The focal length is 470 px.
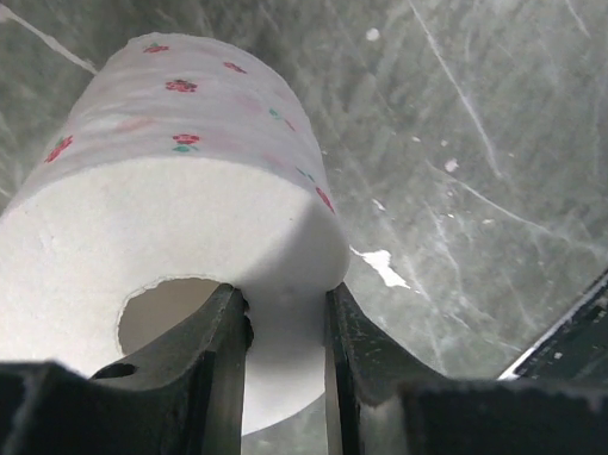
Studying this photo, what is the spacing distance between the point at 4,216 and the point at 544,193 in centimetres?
29.9

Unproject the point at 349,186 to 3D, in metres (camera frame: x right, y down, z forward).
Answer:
(0.030, -0.027, 0.308)

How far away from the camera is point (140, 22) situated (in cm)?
28.2

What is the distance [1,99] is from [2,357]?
0.799ft

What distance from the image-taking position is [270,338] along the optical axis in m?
0.14

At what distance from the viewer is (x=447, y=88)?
0.930 ft

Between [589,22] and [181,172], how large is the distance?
0.28 metres

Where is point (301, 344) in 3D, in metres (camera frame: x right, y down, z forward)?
(-0.001, 0.035, 0.140)

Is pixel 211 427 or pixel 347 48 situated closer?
pixel 211 427

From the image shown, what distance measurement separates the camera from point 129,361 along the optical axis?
8.1 cm

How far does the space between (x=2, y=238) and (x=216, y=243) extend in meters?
0.05

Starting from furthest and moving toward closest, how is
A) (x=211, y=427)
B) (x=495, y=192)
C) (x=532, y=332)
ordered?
(x=532, y=332), (x=495, y=192), (x=211, y=427)

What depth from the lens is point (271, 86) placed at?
7.05 inches

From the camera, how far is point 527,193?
0.990 ft

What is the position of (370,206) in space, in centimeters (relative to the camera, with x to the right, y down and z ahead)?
(4.4, -1.4, 31.1)

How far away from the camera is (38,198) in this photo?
0.327 feet

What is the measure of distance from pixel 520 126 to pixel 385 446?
0.954ft

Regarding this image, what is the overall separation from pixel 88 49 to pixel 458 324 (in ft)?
1.01

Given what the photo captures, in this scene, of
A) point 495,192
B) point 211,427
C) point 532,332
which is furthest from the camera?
point 532,332

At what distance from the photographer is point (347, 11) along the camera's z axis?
0.27m

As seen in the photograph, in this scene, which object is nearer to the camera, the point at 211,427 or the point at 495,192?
the point at 211,427

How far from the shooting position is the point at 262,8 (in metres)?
0.28
